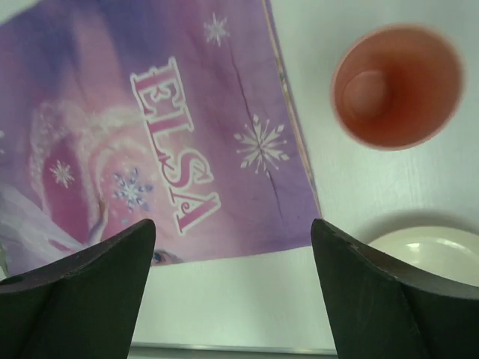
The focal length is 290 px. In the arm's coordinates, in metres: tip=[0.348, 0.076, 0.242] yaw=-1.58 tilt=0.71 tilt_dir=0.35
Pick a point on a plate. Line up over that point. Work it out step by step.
Plate: at (443, 250)
Where the gripper would land: (287, 159)
Error right in the picture ≈ 0.190 m
Error up in the picture ≈ -0.099 m
Picture right, in the arm's axes = (cos(yaw), sin(yaw)) = (cos(-1.58), sin(-1.58)) = (-0.009, -1.000)
Picture up, in the arm's axes = (-sin(yaw), cos(yaw)) = (1.000, -0.009)
Move = error right * picture right + error up * picture up = 0.190 * (-0.009, -1.000) + (-0.099) * (1.000, -0.009) = (-0.101, -0.189) m
Target = tip + move = (0.348, 0.076) + (-0.101, -0.189) = (0.247, -0.113) m
Length of the move = sqrt((-0.101)^2 + (-0.189)^2) = 0.214 m
Lined up already (within 0.02 m)? 0.214 >= 0.02, so no
